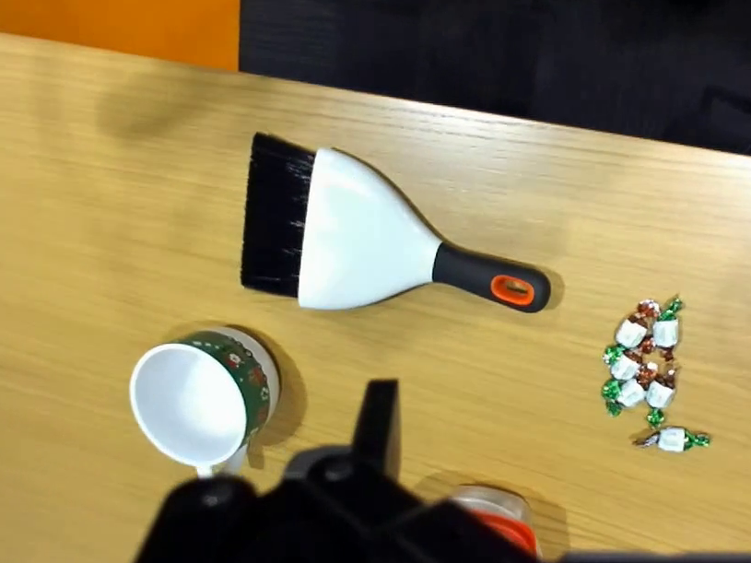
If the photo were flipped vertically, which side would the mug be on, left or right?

Left

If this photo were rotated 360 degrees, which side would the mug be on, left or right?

Left

